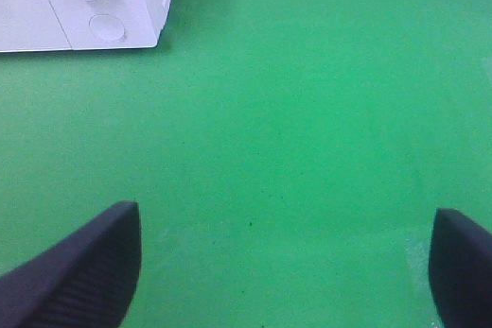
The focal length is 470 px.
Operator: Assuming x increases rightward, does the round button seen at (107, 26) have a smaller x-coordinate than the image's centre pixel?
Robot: yes
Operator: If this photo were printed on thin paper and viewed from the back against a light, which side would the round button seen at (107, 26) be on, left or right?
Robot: right
